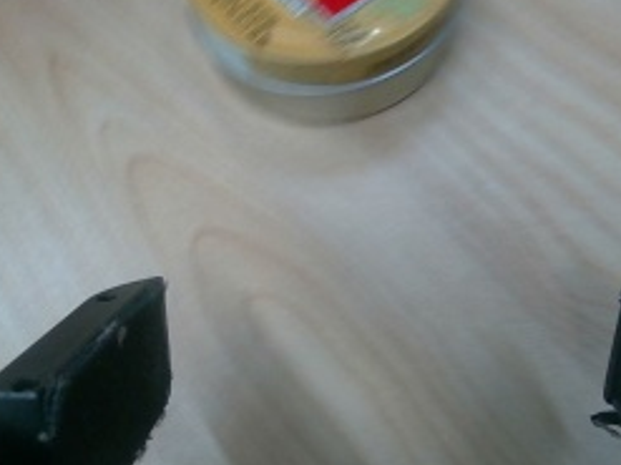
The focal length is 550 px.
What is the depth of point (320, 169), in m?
0.14
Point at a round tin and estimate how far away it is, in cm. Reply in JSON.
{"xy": [328, 49], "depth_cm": 12.1}
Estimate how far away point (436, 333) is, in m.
0.12
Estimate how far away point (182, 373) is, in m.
0.12
